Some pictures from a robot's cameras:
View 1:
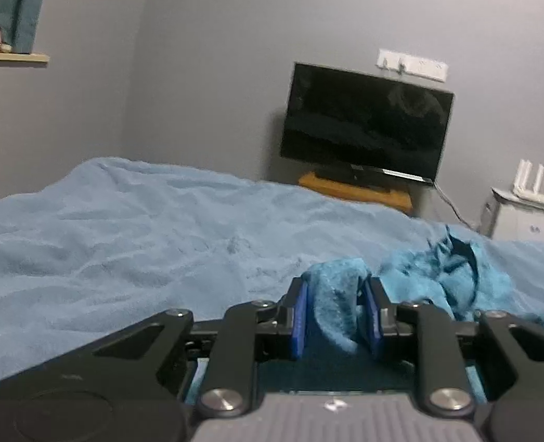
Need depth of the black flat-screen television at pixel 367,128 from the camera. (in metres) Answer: Approx. 1.7 m
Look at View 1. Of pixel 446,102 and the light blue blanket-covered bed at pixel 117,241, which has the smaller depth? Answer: The light blue blanket-covered bed at pixel 117,241
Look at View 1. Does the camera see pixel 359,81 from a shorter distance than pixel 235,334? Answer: Nope
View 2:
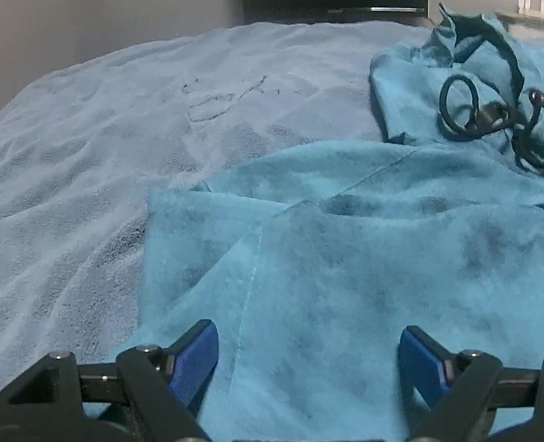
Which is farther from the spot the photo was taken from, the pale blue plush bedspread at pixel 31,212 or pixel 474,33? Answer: Pixel 474,33
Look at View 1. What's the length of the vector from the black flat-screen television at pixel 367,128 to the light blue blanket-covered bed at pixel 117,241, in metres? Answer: Approx. 1.3 m
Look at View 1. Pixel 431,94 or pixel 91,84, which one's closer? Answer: Pixel 431,94
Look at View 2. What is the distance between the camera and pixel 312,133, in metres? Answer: Approx. 0.3 m
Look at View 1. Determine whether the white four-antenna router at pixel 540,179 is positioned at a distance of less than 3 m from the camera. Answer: Yep
